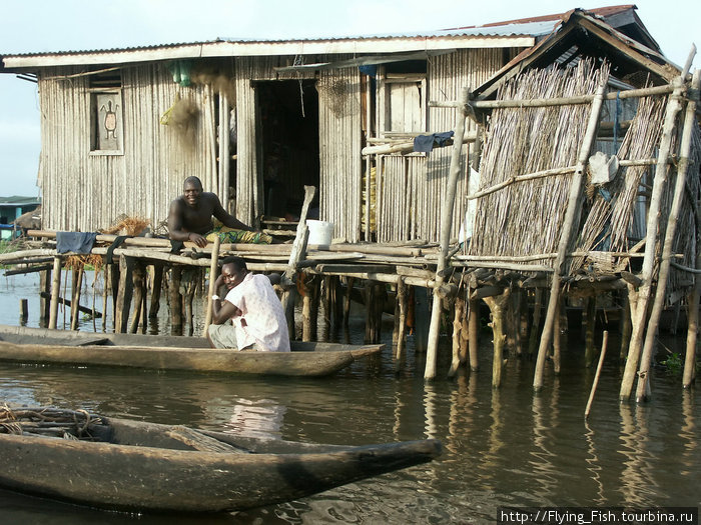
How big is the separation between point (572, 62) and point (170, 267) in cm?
754

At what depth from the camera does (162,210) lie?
13570 mm

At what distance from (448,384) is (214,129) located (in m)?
6.45

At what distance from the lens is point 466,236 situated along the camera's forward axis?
9719 mm

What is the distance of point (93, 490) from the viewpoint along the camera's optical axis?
201 inches

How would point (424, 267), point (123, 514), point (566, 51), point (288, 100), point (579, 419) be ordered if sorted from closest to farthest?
point (123, 514)
point (579, 419)
point (424, 267)
point (566, 51)
point (288, 100)

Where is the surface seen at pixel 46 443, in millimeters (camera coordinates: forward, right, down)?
(5113, -2007, 1197)

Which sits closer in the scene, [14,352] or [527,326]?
[14,352]

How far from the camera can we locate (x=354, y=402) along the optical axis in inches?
331

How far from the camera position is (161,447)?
5.50 meters

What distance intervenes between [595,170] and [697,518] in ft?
13.0

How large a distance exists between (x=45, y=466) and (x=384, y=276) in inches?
218

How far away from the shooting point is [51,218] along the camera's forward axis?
46.8 feet

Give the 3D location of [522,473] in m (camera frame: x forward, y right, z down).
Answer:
(5.98, 1.33, 1.63)

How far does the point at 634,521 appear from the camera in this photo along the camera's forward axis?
5.10 meters

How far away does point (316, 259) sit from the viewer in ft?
33.2

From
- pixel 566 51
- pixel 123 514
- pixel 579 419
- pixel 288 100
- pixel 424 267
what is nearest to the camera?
pixel 123 514

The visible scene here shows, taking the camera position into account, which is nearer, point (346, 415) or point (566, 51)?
point (346, 415)

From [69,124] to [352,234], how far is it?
5.72 metres

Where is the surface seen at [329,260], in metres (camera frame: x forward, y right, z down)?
(10.25, -0.27, -0.03)

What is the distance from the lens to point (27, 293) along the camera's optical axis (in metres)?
22.2

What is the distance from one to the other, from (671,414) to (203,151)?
8.71 m

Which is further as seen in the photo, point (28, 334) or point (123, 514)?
point (28, 334)
